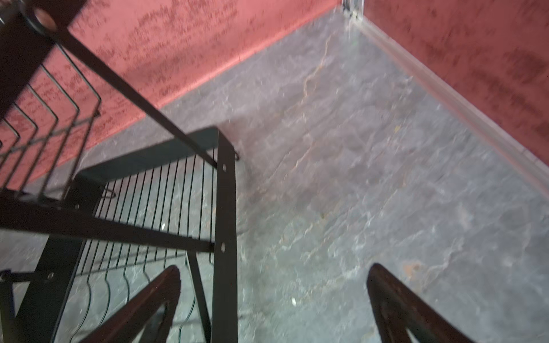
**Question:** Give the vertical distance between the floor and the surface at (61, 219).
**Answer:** approx. 0.200 m

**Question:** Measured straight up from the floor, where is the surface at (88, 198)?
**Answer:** approx. 0.053 m

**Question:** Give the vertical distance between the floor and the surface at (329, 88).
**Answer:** approx. 0.000 m

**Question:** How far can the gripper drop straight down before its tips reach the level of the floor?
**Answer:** approx. 0.155 m

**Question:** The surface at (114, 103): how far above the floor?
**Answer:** approx. 0.043 m

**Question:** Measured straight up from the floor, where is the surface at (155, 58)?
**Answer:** approx. 0.076 m

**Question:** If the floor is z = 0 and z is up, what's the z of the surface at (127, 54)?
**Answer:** approx. 0.107 m

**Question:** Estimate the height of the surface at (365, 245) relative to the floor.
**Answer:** approx. 0.000 m

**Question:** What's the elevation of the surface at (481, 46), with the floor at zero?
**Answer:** approx. 0.023 m

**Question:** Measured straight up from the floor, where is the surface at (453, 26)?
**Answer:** approx. 0.026 m

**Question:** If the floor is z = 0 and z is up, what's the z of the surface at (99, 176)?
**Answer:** approx. 0.054 m

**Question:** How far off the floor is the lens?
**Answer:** approx. 0.257 m

